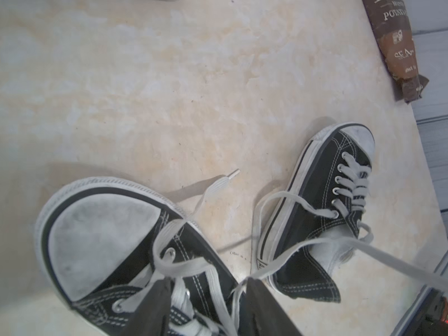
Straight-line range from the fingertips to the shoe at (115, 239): 6cm.
